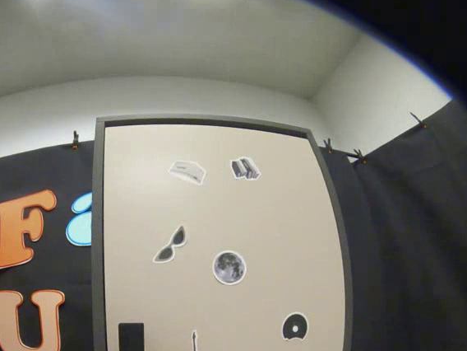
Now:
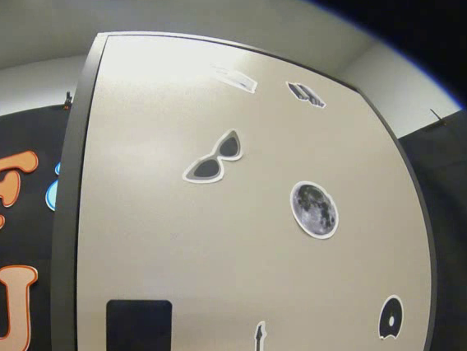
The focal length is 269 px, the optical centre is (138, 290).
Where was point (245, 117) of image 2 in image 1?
[192, 209]
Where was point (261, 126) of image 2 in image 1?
[202, 215]
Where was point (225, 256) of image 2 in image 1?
[174, 301]
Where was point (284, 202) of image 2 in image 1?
[209, 267]
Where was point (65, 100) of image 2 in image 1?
[73, 140]
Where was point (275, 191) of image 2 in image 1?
[203, 261]
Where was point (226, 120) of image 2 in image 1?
[178, 216]
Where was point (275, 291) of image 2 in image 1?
[202, 316]
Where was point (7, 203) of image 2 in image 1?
[34, 238]
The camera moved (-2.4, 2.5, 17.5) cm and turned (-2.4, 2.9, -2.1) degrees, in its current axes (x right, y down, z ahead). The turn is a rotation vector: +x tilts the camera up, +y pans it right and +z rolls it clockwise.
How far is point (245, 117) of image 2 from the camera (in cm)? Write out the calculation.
Same point in image 1: (192, 209)
Lens distortion: too large to triangulate
Depth by eye ≈ 15.0 cm
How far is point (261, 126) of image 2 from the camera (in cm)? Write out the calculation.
Same point in image 1: (202, 215)
Lens distortion: too large to triangulate
Depth by eye ≈ 15.0 cm
